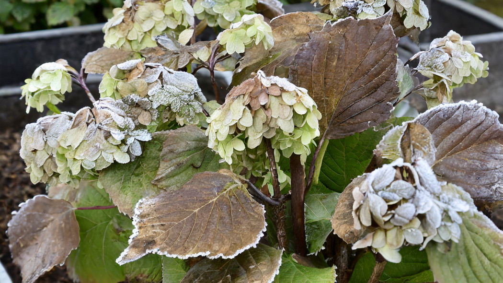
Input: Before I do anything, I need to know how wide the brown branch at (298, 204) is. Answer in cm. Just the number.
Output: 1.1
Input: What's your best estimate of how long the flower cluster at (82, 142) is, in cm? Just the number.
Output: 12.9
Input: Give me the depth of the flower cluster at (82, 142). Answer in cm. Just the number.
Output: 66.8
Input: What is the true 3D distance from the plant stalk at (277, 197) to the flower cluster at (82, 142), in cm? Just the number.
Output: 20.3
Input: Let's figure out how wide the plant stalk at (277, 197) is. Answer in cm. Just the number.
Output: 1.0
